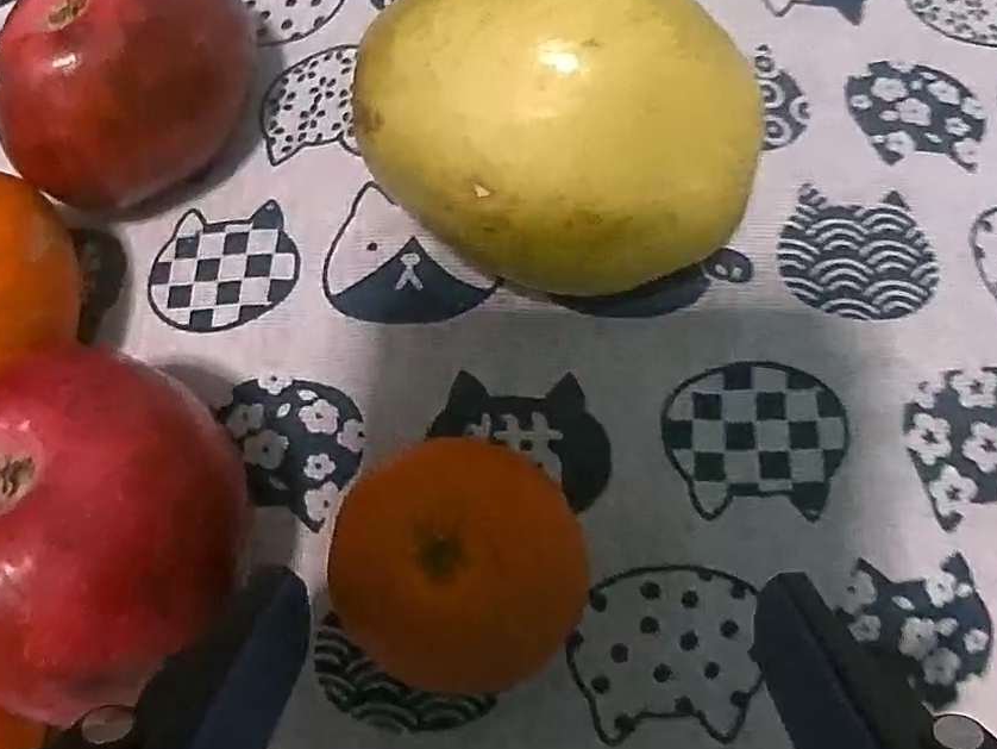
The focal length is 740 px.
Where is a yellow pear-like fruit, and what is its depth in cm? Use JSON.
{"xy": [546, 99], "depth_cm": 11.0}
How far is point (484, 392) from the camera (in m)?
0.156
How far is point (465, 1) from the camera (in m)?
0.112
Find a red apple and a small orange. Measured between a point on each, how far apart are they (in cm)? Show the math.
Red apple: at (70, 524), depth ≈ 9.5 cm
Small orange: at (461, 561), depth ≈ 10.8 cm
Gap across the image ≈ 6.0 cm
Depth gap = 10.8 − 9.5 = 1.3 cm
Straight-line distance = √(gap across the image² + depth gap²) = √(6.0² + 1.3²) = 6.1 cm
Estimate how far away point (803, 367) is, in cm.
15.1
